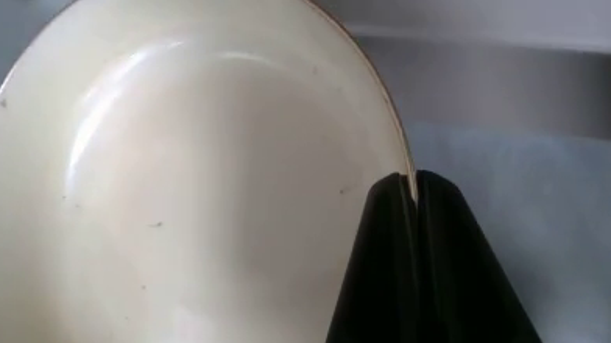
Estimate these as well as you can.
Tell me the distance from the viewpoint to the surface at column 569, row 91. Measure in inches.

23.3 in

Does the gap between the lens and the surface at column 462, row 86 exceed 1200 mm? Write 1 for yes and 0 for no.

0

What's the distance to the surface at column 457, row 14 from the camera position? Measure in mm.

346 mm

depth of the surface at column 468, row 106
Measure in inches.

25.4 in

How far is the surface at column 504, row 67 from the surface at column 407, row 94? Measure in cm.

12.8 cm

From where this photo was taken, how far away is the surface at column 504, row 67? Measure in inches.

24.8 in

